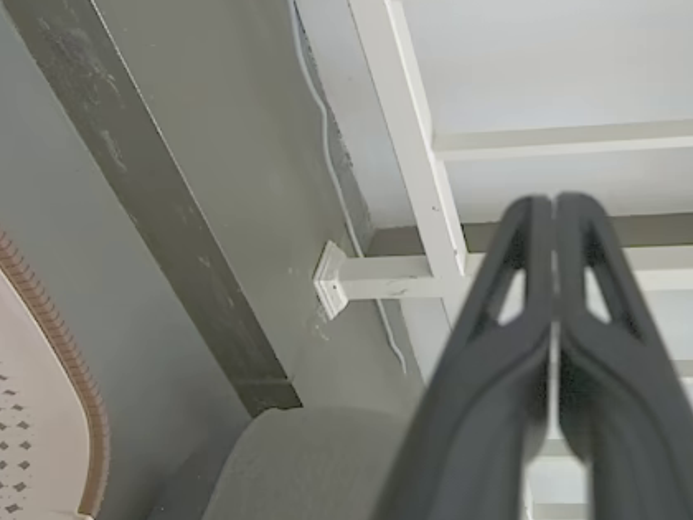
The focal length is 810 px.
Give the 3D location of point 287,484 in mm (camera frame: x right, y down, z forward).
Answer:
(-47, 191, 741)

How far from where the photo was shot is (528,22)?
3.288 ft

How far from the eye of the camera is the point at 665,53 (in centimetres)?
98.3

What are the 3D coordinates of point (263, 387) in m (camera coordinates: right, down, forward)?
(-0.092, 0.144, 0.988)

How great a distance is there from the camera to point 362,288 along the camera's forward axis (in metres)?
1.05

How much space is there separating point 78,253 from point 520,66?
0.60 m

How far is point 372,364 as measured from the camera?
1223mm

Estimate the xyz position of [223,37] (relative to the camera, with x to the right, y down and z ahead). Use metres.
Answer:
(-0.124, -0.228, 0.841)

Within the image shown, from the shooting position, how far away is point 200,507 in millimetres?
757

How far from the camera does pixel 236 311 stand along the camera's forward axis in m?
0.90

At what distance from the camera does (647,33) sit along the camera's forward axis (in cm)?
97.2

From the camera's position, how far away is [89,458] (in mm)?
570

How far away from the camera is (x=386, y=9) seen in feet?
2.44

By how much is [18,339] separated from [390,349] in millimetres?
810
